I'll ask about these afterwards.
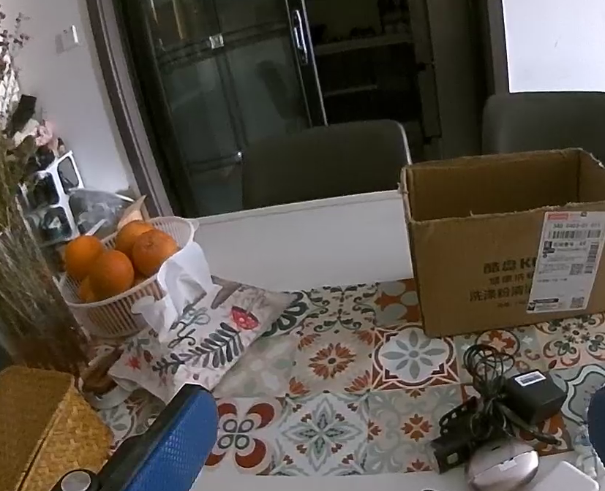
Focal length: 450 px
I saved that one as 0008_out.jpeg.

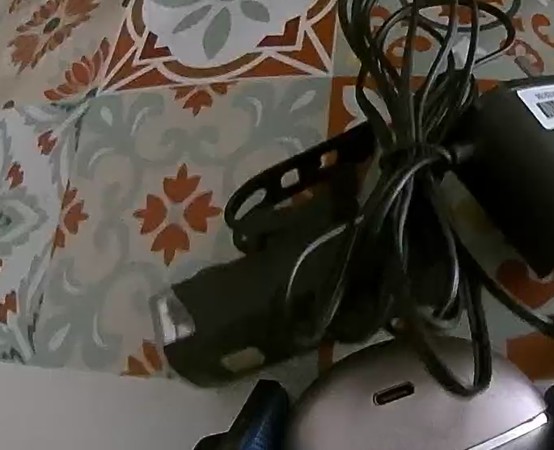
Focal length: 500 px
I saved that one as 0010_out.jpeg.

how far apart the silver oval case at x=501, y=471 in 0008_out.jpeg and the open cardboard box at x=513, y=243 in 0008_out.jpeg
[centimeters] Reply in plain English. The vector from the silver oval case at x=501, y=471 in 0008_out.jpeg to the open cardboard box at x=513, y=243 in 0008_out.jpeg has a length of 21.7 cm.
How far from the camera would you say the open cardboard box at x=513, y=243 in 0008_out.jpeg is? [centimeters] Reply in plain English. Along the camera's viewing axis, the open cardboard box at x=513, y=243 in 0008_out.jpeg is 40.0 cm out.
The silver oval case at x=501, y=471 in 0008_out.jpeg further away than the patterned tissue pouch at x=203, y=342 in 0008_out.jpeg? no
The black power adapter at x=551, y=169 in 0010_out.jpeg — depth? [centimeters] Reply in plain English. The estimated depth of the black power adapter at x=551, y=169 in 0010_out.jpeg from the camera is 9.3 cm.
